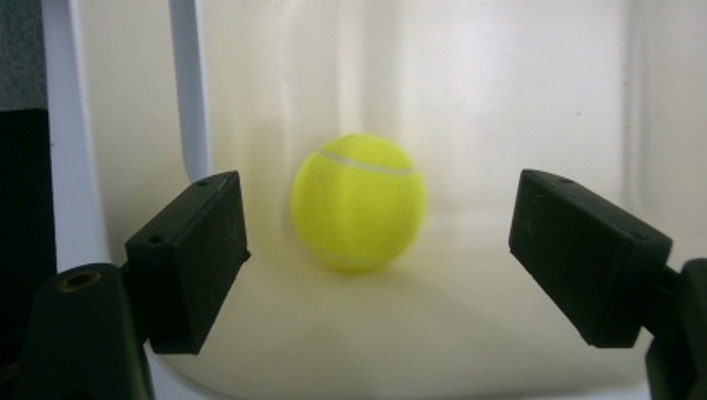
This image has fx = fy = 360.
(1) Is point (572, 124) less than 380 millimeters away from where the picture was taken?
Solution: Yes.
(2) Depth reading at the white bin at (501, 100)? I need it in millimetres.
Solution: 221 millimeters.
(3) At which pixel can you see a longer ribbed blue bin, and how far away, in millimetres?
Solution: No longer ribbed blue bin in view, so I can't say.
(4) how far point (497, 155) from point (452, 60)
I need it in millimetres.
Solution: 64 millimeters.
